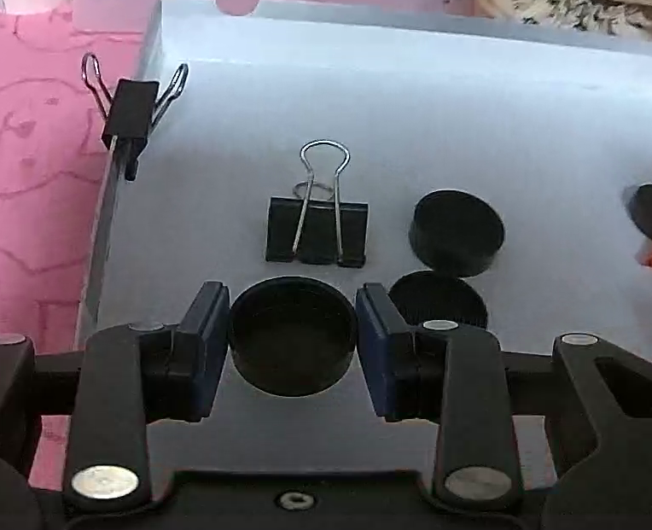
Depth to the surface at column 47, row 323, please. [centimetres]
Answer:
~18.7 centimetres.
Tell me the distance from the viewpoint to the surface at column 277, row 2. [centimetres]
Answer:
~27.9 centimetres.
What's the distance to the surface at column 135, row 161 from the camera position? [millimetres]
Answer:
~211 millimetres.
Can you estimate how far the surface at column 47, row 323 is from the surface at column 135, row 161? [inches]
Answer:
~2.5 inches.
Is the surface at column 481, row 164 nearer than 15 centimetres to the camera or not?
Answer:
No.
